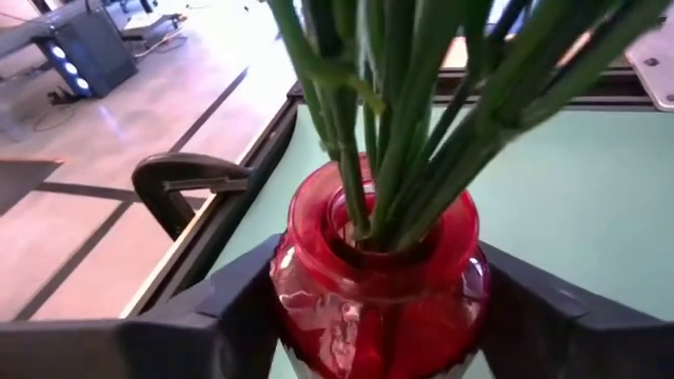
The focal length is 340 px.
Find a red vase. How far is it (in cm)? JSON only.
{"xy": [382, 311], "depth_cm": 7.0}
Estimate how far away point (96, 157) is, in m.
2.052
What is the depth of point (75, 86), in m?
2.631
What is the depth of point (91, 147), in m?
2.136
